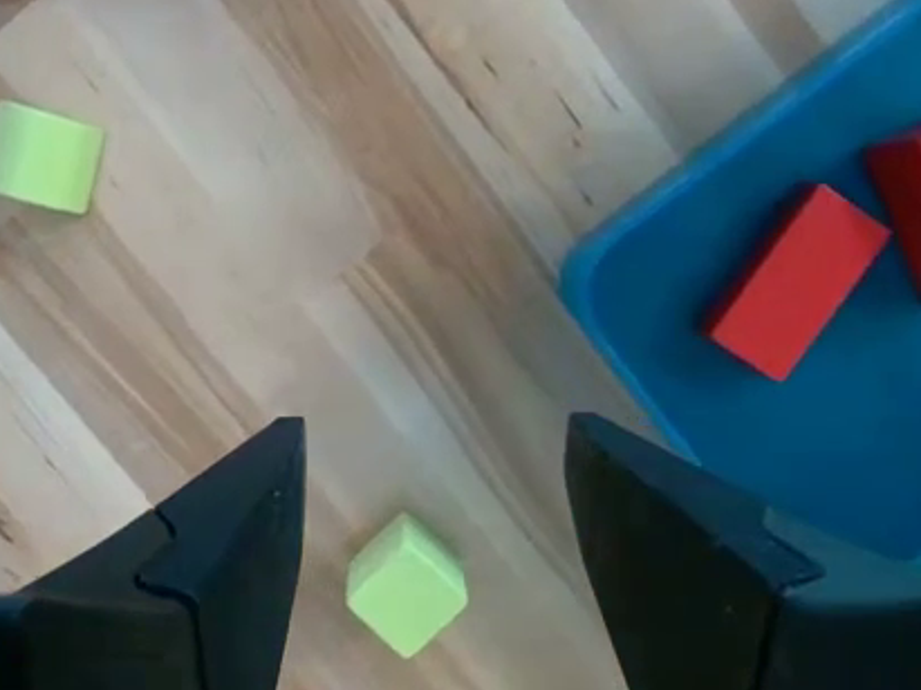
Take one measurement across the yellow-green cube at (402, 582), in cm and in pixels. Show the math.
Real size: about 3.7 cm
Opposite edges: (366, 546), (445, 625)
Size in pixels = sqrt((445 - 366)^2 + (625 - 546)^2) = 112 px
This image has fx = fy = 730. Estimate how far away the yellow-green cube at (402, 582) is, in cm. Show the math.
Distance = focal length * real size / size in pixels = 730 * 3.7 / 112 = 24.1 cm
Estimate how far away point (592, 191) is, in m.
0.253
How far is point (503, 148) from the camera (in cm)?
25.2
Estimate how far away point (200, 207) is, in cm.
25.5
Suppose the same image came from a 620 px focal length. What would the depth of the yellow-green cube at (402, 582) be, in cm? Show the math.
Distance = focal length * real size / size in pixels = 620 * 3.7 / 112 = 20.5 cm
